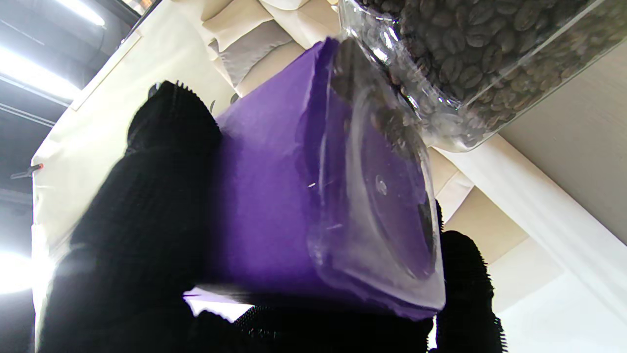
### Would you say the surface at (259, 288) sits under 100mm away from the camera?
yes

### Relative to the camera, is the surface at (480, 63) nearer than the surface at (15, 230)?
yes

### depth from camera for the surface at (52, 152)
Report lengths in mm. Number only.
970

### Distance of the surface at (85, 61) from the lens, in mm? Number only.
2909

### Which one is more in the foreground, the surface at (491, 54) or the surface at (278, 85)?
surface at (278, 85)

